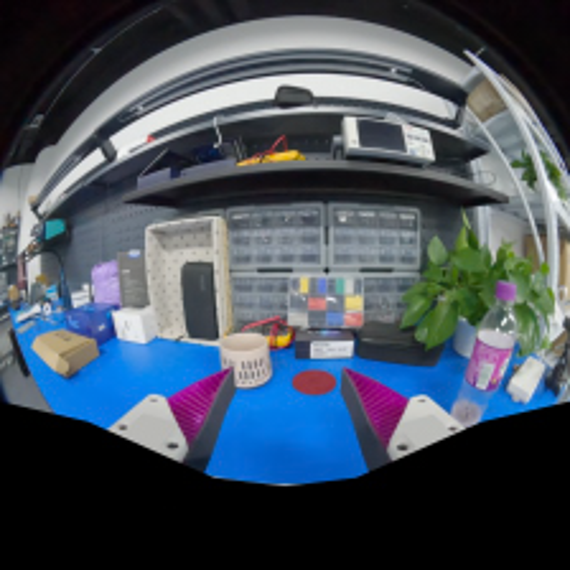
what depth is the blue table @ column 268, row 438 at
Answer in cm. 26.6
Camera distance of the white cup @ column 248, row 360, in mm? 372
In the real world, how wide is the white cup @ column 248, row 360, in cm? 9.0
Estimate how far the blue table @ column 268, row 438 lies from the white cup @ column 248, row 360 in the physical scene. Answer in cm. 14.6
